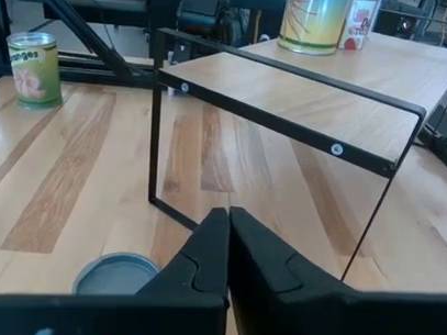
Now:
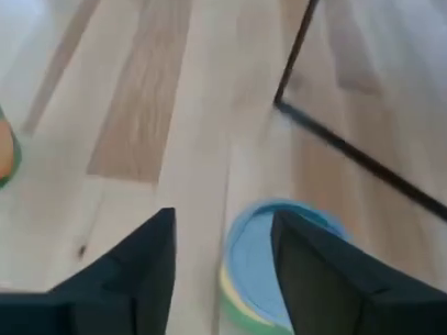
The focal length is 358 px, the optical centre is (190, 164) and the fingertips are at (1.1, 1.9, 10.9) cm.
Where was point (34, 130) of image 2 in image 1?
out of view
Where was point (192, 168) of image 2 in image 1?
[79, 243]
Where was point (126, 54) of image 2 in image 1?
[49, 170]
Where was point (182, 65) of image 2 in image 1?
[89, 176]
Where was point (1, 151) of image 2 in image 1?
out of view
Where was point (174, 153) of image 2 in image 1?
[68, 234]
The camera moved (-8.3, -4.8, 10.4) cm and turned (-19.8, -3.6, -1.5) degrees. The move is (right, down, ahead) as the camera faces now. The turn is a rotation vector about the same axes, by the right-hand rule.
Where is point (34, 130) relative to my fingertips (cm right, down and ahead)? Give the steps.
Match in image 1: out of view, so can't triangulate
Estimated depth ≈ 24.7 cm
Right of the camera = (x - centre x) * depth / focal length = (34 - 190) * 24.7 / 358 = -10.8 cm
Down from the camera = (y - centre y) * depth / focal length = (130 - 164) * 24.7 / 358 = -2.3 cm
From the fingertips = (right, down, depth) - fingertips = (-10.8, -2.3, 24.7) - (1.1, 1.9, 10.9) = (-11.9, -4.2, 13.8) cm
Between the fingers? no
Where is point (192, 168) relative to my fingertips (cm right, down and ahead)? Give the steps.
Match in image 1: (79, 243)
Lens distortion: small
Without the rotation = (79, 243) rotated by (19.8, 3.6, 1.5) degrees = (104, 115)
Shift in x = 104 - 192 = -88 px
Pixels from centre = 104 - 190 = -86 px
Depth = (focal length * move right - pixels from centre * move ahead) / shift = (358 * (-8.3) - (-86) * 10.4) / (-88) = (-2971.4 - (-894.4)) / (-88) = -2077 / (-88) = 23.6 cm
Right of the camera = (x - centre x) * depth / focal length = (192 - 190) * 23.6 / 358 = 0.1 cm
Down from the camera = (y - centre y) * depth / focal length = (168 - 164) * 23.6 / 358 = 0.3 cm
From the fingertips = (right, down, depth) - fingertips = (0.1, 0.3, 23.6) - (1.1, 1.9, 10.9) = (-1.0, -1.6, 12.7) cm
Between the fingers? no
